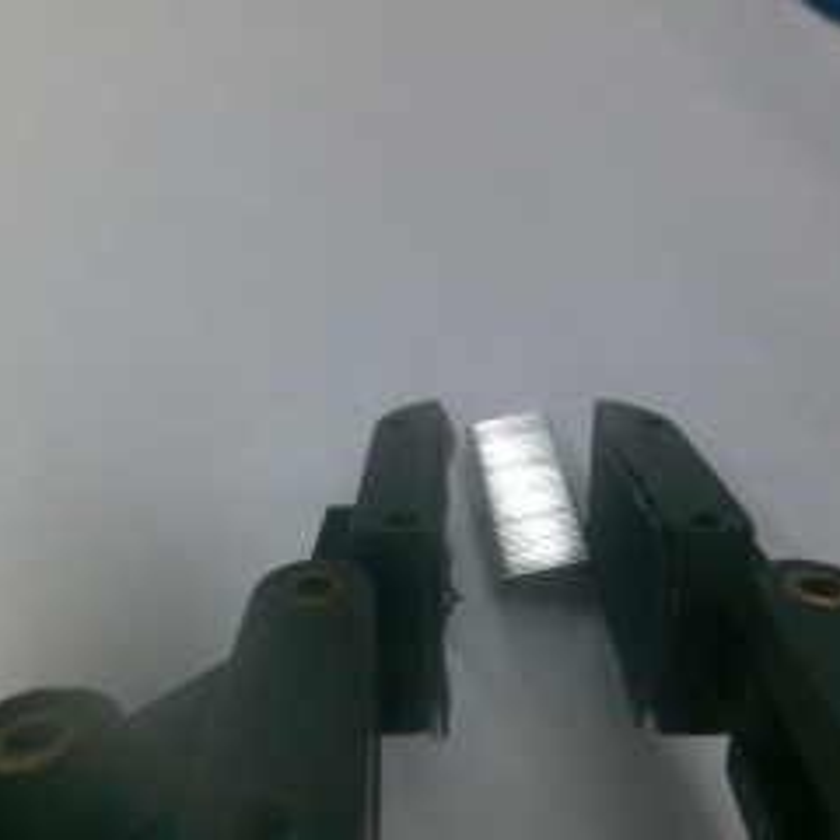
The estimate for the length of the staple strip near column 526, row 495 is 2 cm.
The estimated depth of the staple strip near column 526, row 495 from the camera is 10 cm.
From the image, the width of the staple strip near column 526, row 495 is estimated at 1 cm.
